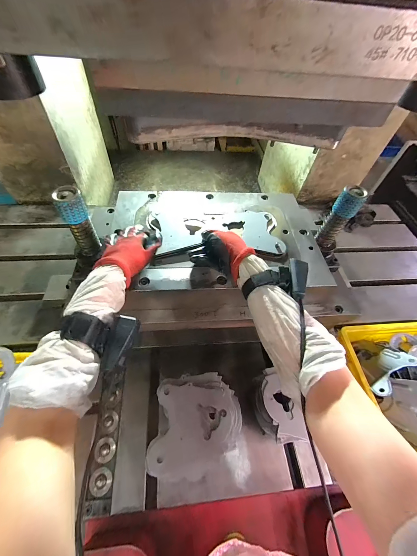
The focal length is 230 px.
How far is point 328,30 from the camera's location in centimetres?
13.5

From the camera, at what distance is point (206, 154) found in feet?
6.03

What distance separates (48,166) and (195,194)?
0.59 meters

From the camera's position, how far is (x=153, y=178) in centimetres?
152.2

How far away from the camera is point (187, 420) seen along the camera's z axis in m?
0.43

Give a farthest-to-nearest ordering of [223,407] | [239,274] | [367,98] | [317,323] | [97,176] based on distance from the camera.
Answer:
[97,176], [223,407], [239,274], [317,323], [367,98]

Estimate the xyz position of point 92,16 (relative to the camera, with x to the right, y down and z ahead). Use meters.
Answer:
(-0.066, -0.149, 0.122)

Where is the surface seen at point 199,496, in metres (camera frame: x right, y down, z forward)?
(-0.019, 0.434, 0.490)

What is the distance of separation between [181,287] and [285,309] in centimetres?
20.2

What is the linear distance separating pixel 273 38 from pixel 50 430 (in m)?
0.38

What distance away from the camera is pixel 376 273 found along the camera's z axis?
0.88 m

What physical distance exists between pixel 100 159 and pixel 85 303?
1110 millimetres

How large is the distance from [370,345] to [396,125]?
795 millimetres

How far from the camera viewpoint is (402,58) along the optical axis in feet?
0.49

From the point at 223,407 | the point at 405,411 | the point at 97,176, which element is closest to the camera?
the point at 223,407

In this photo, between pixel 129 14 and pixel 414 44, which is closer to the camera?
pixel 129 14

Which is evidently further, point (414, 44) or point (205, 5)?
point (414, 44)

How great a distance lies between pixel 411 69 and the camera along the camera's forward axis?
0.514ft

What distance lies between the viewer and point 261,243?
1.679 ft

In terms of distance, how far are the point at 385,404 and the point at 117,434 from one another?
59.3cm

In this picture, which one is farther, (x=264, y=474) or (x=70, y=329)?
(x=264, y=474)

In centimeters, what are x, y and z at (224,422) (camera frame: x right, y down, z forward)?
(2.9, 26.1, 44.1)

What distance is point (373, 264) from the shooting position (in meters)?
0.88
